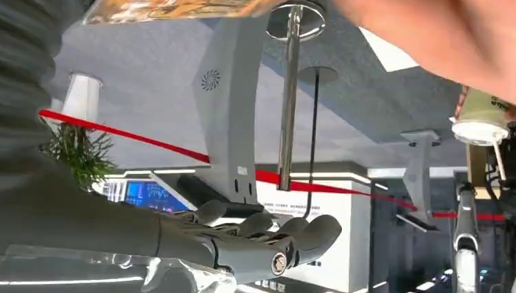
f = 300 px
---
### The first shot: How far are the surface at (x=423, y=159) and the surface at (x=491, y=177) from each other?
1.79 m.

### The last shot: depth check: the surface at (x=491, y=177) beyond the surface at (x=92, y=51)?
No.

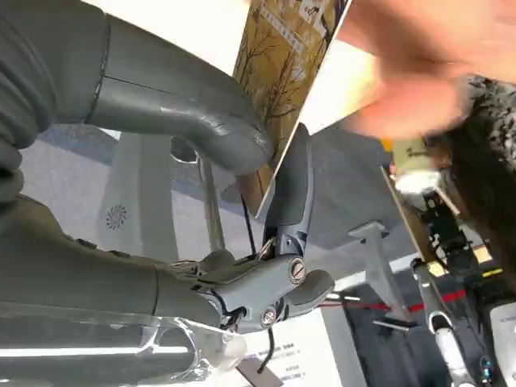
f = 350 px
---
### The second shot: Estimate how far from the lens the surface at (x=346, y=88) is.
0.53 m.

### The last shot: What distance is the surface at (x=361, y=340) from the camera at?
5.58 m.

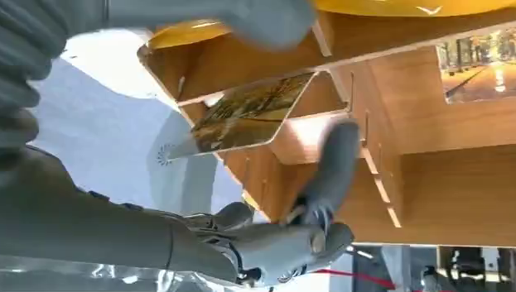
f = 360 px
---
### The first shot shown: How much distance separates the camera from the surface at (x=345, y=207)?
5.20 m.

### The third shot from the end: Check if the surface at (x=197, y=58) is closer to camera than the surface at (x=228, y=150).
No.

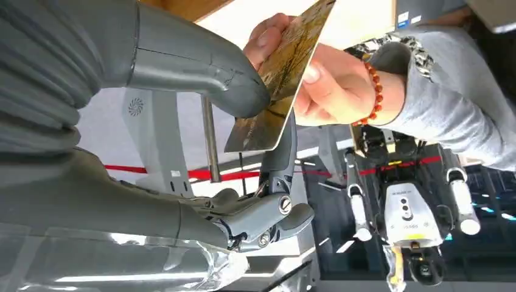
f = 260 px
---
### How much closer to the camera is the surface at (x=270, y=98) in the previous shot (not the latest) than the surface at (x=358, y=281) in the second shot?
5.30 m.

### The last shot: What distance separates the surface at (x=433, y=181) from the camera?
1.71 m.

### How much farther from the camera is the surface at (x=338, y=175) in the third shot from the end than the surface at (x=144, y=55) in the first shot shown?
0.40 m.

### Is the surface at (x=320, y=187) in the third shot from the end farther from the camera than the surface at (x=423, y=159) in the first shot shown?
No.

